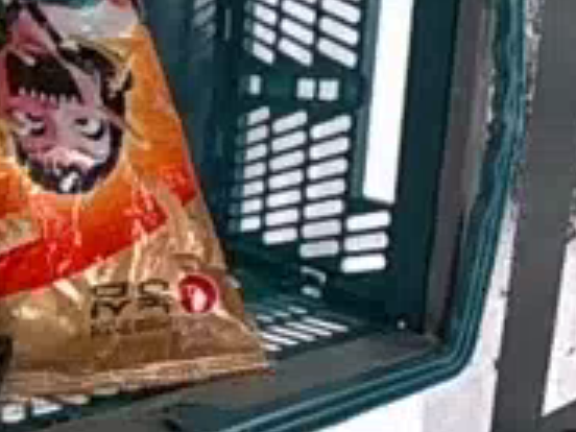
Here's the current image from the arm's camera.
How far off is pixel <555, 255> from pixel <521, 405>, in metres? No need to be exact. About 0.5 meters.
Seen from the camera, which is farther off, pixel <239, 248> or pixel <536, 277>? Pixel <536, 277> is deeper.
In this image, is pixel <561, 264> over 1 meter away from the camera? yes
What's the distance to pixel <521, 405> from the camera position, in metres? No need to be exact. Depth: 2.3 meters.
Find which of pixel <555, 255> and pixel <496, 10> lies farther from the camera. I think pixel <555, 255>.
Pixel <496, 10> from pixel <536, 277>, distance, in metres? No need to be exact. They're about 2.1 meters apart.
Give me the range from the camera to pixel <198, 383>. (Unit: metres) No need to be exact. That's 0.2 meters.
